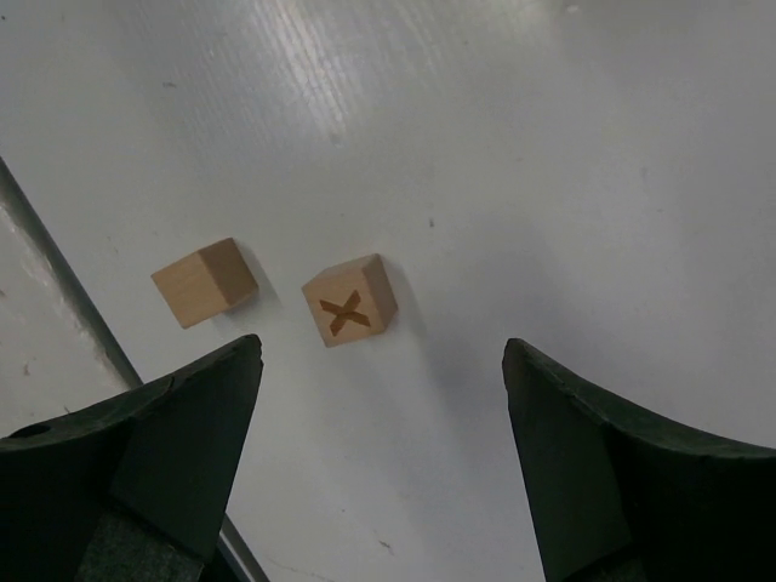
estimated width of the light-tan wood block at (x=211, y=279) (centimeters) = 3.9
depth of the light-tan wood block at (x=211, y=279) (centimeters) = 21.4
